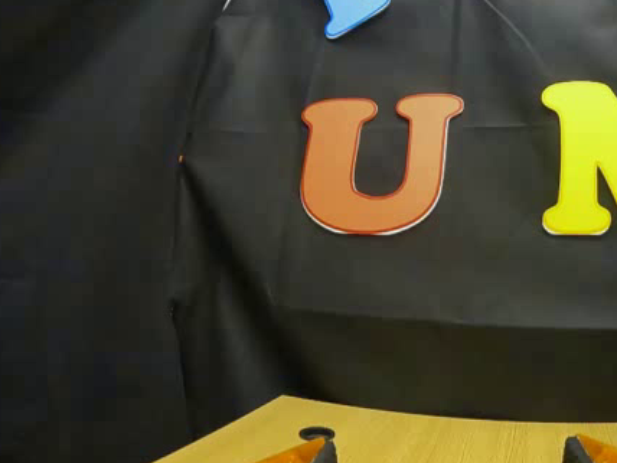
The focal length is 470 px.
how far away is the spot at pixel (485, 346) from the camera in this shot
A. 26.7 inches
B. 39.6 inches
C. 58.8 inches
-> A. 26.7 inches
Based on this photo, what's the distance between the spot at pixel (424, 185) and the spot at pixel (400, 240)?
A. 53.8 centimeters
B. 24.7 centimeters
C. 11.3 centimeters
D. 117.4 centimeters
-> C. 11.3 centimeters
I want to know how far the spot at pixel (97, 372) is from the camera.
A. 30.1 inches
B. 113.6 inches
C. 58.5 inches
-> A. 30.1 inches
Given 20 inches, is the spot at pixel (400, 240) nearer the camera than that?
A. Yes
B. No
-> B. No
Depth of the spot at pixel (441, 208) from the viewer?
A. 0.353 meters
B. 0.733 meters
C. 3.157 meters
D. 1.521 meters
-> B. 0.733 meters
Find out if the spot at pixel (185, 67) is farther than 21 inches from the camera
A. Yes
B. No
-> A. Yes
